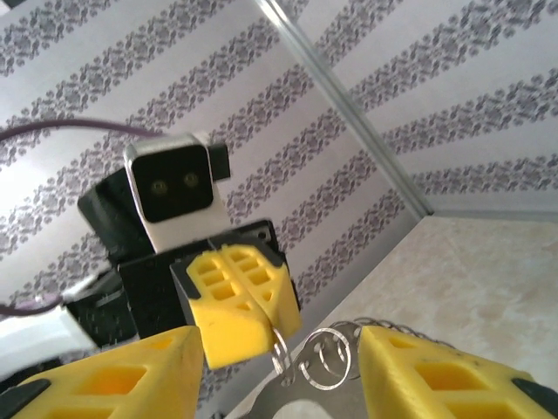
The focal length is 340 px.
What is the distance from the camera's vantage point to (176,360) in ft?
0.243

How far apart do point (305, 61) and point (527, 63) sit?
489 mm

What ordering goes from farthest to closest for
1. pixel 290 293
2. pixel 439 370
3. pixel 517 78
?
pixel 517 78 > pixel 290 293 > pixel 439 370

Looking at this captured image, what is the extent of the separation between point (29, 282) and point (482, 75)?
0.936 meters

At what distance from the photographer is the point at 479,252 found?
0.636m

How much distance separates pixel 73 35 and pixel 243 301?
814 millimetres

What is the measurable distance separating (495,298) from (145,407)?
1.964 ft

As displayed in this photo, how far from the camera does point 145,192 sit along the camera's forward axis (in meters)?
0.185

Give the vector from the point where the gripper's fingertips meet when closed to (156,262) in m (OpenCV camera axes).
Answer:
(-0.070, -0.007, 0.101)

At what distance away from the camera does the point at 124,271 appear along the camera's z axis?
186 mm

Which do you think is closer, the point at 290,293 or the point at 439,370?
the point at 439,370

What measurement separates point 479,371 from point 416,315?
611 millimetres

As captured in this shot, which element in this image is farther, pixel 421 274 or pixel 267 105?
pixel 267 105

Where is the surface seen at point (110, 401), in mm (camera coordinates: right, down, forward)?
(-29, 32, 59)

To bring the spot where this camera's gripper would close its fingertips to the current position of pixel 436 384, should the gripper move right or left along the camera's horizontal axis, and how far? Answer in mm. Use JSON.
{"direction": "right", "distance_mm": 33}

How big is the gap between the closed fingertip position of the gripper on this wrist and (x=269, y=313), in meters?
0.050

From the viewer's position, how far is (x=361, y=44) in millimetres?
697

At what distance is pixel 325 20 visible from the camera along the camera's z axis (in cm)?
72.6

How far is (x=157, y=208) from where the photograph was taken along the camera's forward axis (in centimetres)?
19.2

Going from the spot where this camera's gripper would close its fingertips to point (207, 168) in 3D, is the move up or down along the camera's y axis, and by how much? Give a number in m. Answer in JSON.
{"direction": "up", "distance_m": 0.061}

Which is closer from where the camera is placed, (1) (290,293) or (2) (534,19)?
(1) (290,293)

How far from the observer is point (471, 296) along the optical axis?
0.565m

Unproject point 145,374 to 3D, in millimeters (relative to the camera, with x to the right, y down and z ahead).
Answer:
(-27, 32, 68)

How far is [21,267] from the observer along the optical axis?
70.6 cm

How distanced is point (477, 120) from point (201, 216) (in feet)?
1.927

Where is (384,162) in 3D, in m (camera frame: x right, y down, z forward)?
(0.274, -0.131, 0.895)

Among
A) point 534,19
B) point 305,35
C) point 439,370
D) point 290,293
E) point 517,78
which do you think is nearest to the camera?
point 439,370
